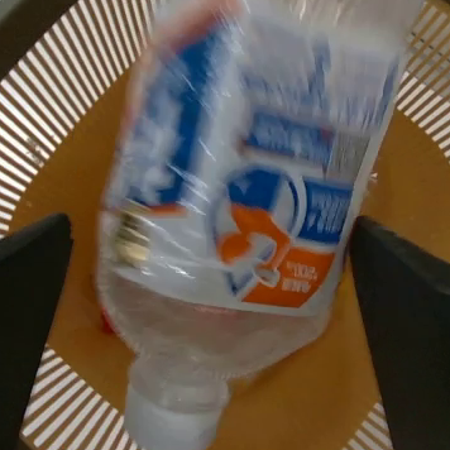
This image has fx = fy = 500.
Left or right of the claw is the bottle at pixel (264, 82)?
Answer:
Right for the bottle at pixel (264, 82).
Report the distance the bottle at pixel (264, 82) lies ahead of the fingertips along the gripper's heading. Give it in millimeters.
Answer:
Roughly 11 mm ahead of the tips.
